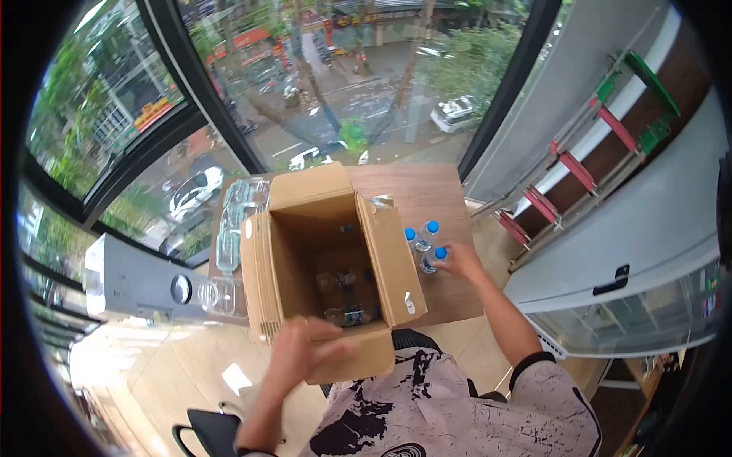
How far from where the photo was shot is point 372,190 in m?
0.831

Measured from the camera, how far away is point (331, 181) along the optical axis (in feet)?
1.387

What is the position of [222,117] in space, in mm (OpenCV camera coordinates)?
(-560, -342, 660)

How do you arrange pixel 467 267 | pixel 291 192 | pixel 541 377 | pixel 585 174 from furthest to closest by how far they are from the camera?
pixel 585 174, pixel 467 267, pixel 291 192, pixel 541 377

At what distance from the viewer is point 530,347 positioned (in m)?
0.317

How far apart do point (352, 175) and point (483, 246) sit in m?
1.113

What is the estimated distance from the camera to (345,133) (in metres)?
6.225

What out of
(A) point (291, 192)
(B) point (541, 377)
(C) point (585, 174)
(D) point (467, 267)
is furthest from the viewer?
(C) point (585, 174)

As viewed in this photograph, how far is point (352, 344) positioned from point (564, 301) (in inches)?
56.28

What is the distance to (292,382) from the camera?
239mm

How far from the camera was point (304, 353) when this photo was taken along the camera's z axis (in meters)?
0.257

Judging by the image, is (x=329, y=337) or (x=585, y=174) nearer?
(x=329, y=337)

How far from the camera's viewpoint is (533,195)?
40.69 inches

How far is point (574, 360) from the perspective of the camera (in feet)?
2.727

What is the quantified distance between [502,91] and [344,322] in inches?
41.88

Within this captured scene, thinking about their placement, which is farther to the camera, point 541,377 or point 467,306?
point 467,306

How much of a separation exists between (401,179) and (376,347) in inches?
25.11

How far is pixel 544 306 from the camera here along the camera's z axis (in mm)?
1016

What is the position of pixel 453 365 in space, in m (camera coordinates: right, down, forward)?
(0.172, 0.349, 0.429)

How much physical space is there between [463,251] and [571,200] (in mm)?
1299

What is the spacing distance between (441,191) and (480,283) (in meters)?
0.450

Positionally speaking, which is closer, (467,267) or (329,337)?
(329,337)

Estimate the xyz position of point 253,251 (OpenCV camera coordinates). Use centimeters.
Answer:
(-22.0, 7.0, 37.3)
